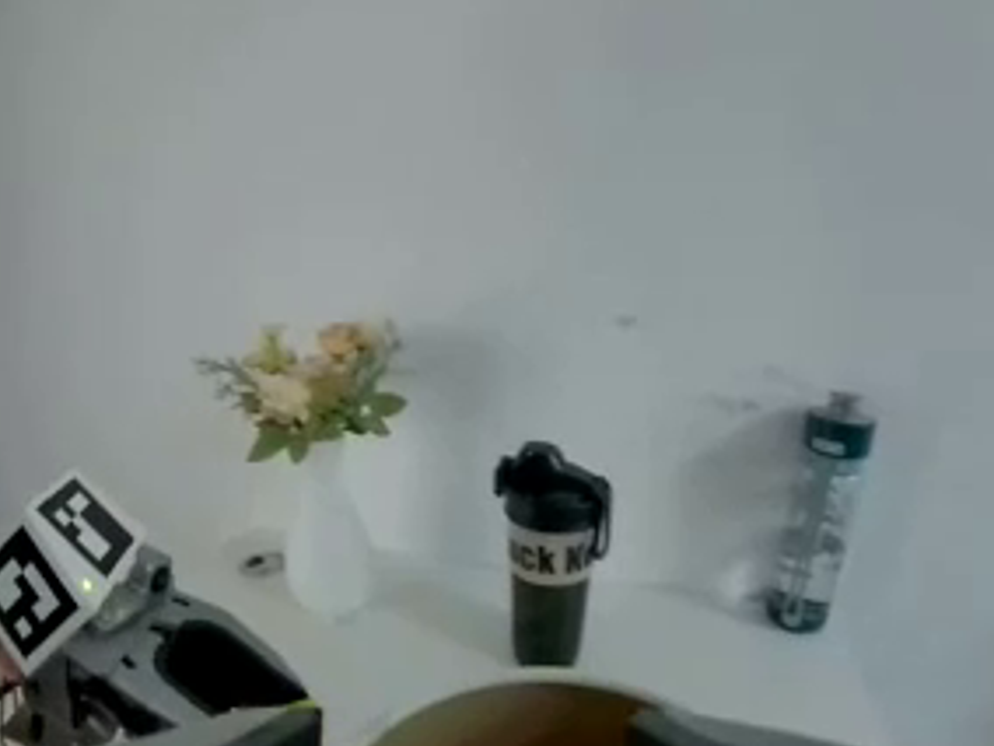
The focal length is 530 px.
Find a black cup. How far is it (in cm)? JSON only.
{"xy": [558, 509], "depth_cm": 42.6}
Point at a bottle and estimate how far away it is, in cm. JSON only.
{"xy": [838, 436], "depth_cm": 44.9}
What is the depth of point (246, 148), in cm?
60.5
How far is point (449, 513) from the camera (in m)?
0.675
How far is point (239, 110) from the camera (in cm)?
59.1
